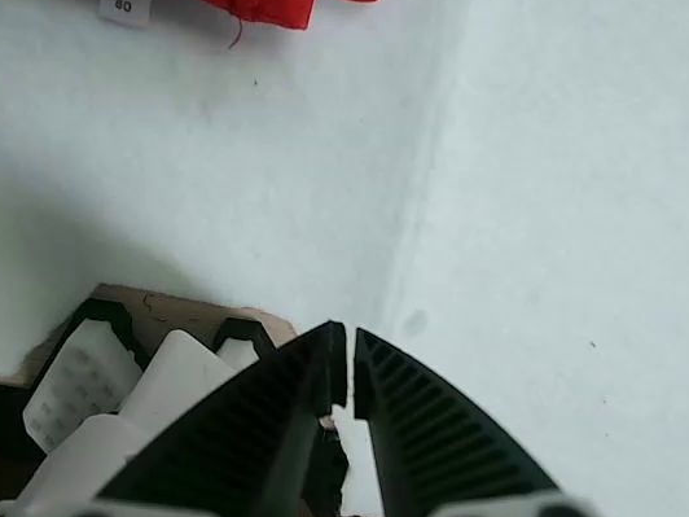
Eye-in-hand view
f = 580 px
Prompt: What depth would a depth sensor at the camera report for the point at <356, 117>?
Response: 7 inches

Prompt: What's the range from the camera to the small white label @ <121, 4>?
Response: 7 inches

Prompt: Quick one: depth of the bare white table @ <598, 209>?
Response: 8 inches

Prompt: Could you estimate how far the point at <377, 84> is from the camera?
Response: 7 inches

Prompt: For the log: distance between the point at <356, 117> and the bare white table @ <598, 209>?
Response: 3 inches

